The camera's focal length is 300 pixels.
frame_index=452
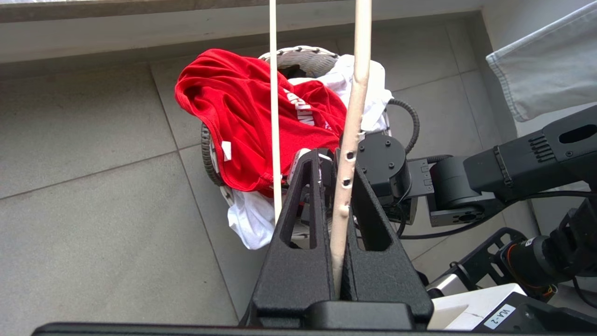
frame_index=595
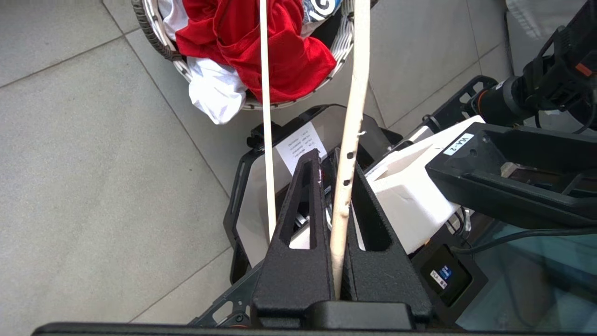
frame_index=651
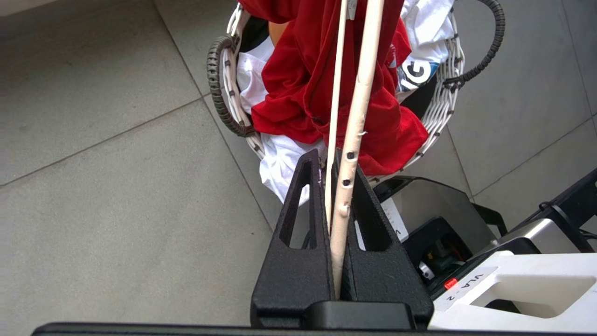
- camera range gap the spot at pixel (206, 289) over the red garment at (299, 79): 38 cm
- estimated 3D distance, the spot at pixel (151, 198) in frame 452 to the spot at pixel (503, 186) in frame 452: 73 cm
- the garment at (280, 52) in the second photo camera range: 46 cm
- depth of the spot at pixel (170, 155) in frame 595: 78 cm
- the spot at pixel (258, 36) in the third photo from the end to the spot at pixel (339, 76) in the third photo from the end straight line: 36 cm
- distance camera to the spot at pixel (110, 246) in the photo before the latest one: 76 cm
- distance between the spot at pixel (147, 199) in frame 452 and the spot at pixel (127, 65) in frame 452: 34 cm
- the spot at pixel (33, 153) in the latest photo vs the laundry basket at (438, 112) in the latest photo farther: the spot at pixel (33, 153) in the latest photo
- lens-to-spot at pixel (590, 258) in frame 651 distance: 29 cm
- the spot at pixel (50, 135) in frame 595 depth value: 66 cm
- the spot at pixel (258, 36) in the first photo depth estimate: 83 cm
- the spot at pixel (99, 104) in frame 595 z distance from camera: 69 cm
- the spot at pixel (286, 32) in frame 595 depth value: 44 cm
